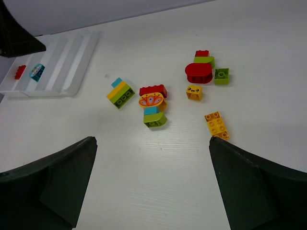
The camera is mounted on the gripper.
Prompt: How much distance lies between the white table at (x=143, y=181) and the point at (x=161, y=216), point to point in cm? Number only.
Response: 7.4

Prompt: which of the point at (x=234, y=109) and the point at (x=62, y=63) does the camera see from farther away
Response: point at (x=62, y=63)

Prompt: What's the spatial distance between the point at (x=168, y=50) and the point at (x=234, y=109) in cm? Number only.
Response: 25.7

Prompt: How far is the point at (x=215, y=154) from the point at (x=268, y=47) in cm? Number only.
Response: 42.4

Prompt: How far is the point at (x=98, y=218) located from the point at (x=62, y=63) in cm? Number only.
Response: 55.6

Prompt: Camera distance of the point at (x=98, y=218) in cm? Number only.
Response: 40.1

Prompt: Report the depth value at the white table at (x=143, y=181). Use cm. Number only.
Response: 40.1

